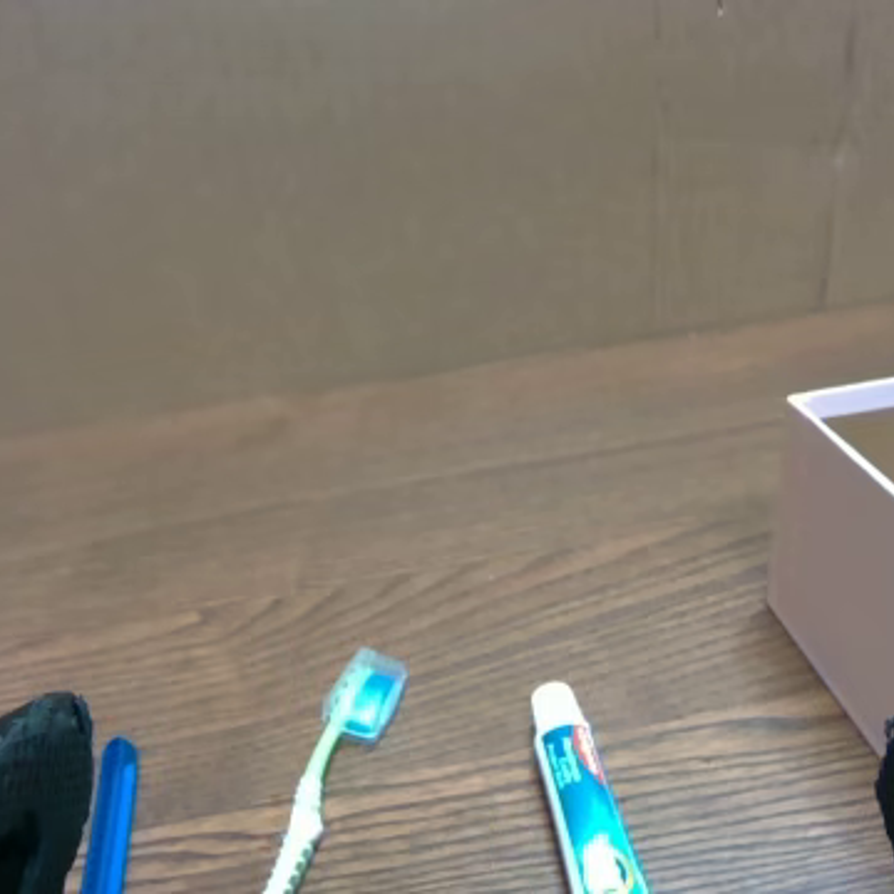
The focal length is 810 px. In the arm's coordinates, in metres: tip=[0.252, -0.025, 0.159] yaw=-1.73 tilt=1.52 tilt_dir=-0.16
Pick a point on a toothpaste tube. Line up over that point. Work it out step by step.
Toothpaste tube: pixel (582, 795)
Going straight down, the gripper lands: below the picture
Gap right in the picture ≈ 0.019 m
Gap up in the picture ≈ 0.105 m
Picture right, in the arm's axes = (cos(yaw), sin(yaw)) = (cos(-1.73), sin(-1.73)) = (-0.159, -0.987)
Picture up, in the arm's axes = (-sin(yaw), cos(yaw)) = (0.987, -0.159)
Move = gap right × picture right + gap up × picture up = 0.019 × (-0.159, -0.987) + 0.105 × (0.987, -0.159) = (0.101, -0.035) m
New position = tip + move = (0.252, -0.025) + (0.101, -0.035) = (0.353, -0.060) m
Distance to move = √(0.101² + (-0.035)²) = 0.107 m
Lined up already (within 0.02 m)? 0.107 ≥ 0.02, so no
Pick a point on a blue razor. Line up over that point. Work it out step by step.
Blue razor: pixel (110, 815)
Going straight down, the gripper lands: below the picture
Gap right in the picture ≈ -0.146 m
Gap up in the picture ≈ 0.116 m
Picture right, in the arm's axes = (cos(yaw), sin(yaw)) = (cos(-1.73), sin(-1.73)) = (-0.159, -0.987)
Picture up, in the arm's axes = (-sin(yaw), cos(yaw)) = (0.987, -0.159)
Move = gap right × picture right + gap up × picture up = -0.146 × (-0.159, -0.987) + 0.116 × (0.987, -0.159) = (0.138, 0.126) m
New position = tip + move = (0.252, -0.025) + (0.138, 0.126) = (0.390, 0.101) m
Distance to move = √(0.138² + 0.126²) = 0.187 m
Lined up already (within 0.02 m)? 0.187 ≥ 0.02, so no
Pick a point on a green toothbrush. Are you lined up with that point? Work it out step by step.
Green toothbrush: pixel (306, 808)
Going straight down, the gripper lands: below the picture
Gap right in the picture ≈ -0.076 m
Gap up in the picture ≈ 0.114 m
Picture right, in the arm's axes = (cos(yaw), sin(yaw)) = (cos(-1.73), sin(-1.73)) = (-0.159, -0.987)
Picture up, in the arm's axes = (-sin(yaw), cos(yaw)) = (0.987, -0.159)
Move = gap right × picture right + gap up × picture up = -0.076 × (-0.159, -0.987) + 0.114 × (0.987, -0.159) = (0.125, 0.057) m
New position = tip + move = (0.252, -0.025) + (0.125, 0.057) = (0.377, 0.032) m
Distance to move = √(0.125² + 0.057²) = 0.137 m
Lined up (within 0.02 m)? 0.137 ≥ 0.02, so no
